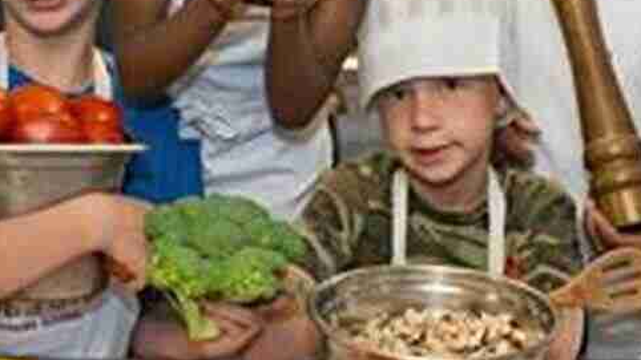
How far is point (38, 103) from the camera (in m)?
1.38
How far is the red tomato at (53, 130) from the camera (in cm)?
136.4
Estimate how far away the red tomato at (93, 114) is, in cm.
140.8
